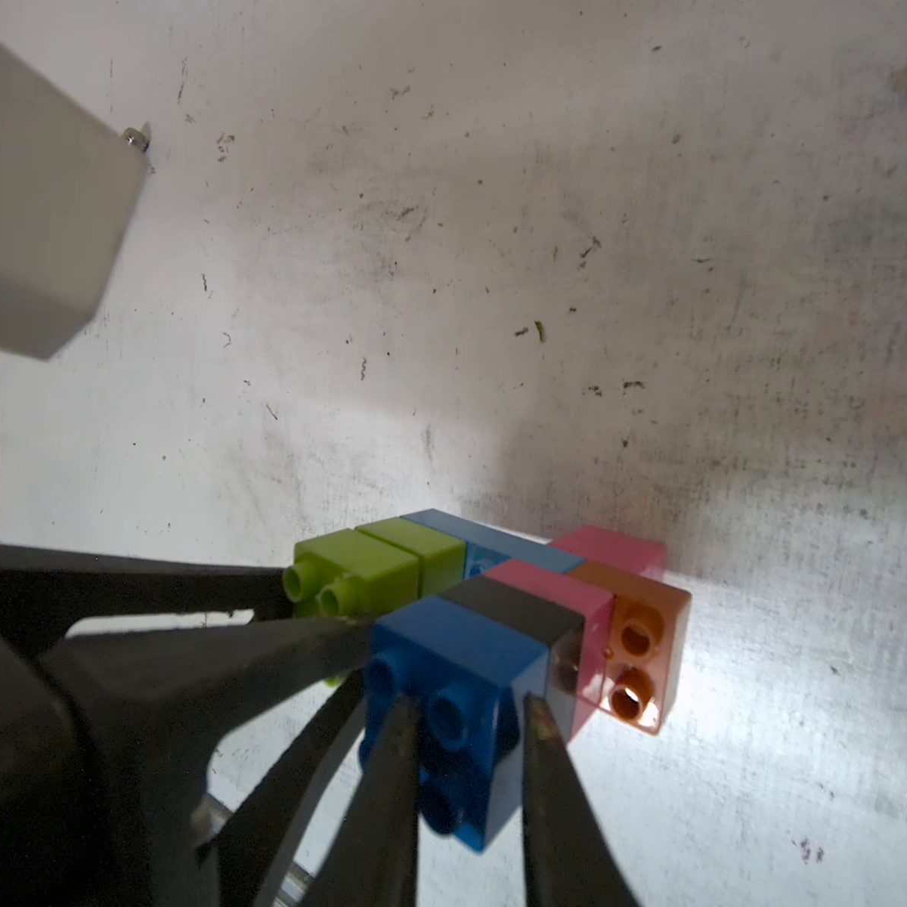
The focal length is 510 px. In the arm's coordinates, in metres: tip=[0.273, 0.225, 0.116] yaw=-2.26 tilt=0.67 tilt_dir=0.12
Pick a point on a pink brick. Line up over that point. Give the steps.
Pink brick: at (554, 587)
Spot straight below the gripper: (476, 732)
Offset right in the image ≈ -0.001 m
Offset up in the image ≈ 0.014 m
Image right, in the arm's axes = (cos(yaw), sin(yaw)) = (cos(-2.26), sin(-2.26)) = (-0.636, -0.772)
Image up, in the arm's axes = (-sin(yaw), cos(yaw)) = (0.772, -0.636)
Move = offset right · image right + offset up · image up = -0.001 · (-0.636, -0.772) + 0.014 · (0.772, -0.636) = (0.011, -0.008) m
Goal = tip + move = (0.273, 0.225) + (0.011, -0.008) = (0.284, 0.217) m
Distance to move = √(0.011² + (-0.008)²) = 0.014 m
Lined up already (within 0.02 m)? 0.014 < 0.02, so yes
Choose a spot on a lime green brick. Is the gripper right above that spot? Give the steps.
Lime green brick: at (348, 577)
Spot straight below the gripper: (476, 732)
Offset right in the image ≈ -0.056 m
Offset up in the image ≈ 0.013 m
Image right, in the arm's axes = (cos(yaw), sin(yaw)) = (cos(-2.26), sin(-2.26)) = (-0.636, -0.772)
Image up, in the arm's axes = (-sin(yaw), cos(yaw)) = (0.772, -0.636)
Move = offset right · image right + offset up · image up = -0.056 · (-0.636, -0.772) + 0.013 · (0.772, -0.636) = (0.046, 0.035) m
Goal = tip + move = (0.273, 0.225) + (0.046, 0.035) = (0.319, 0.260) m
Distance to move = √(0.046² + 0.035²) = 0.058 m
Lined up (within 0.02 m)? 0.058 ≥ 0.02, so no
